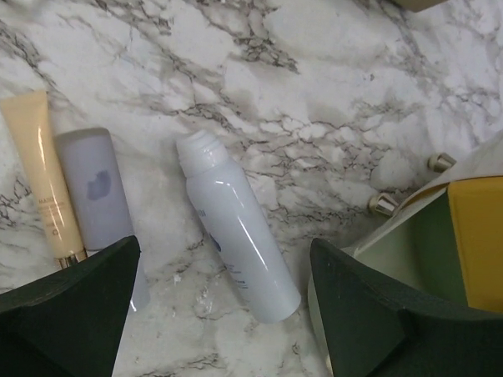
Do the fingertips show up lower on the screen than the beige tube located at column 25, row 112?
yes
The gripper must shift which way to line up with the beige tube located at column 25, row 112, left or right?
left
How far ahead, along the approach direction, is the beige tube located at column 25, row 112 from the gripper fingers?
7.8 cm
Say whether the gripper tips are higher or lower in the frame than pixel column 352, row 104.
lower
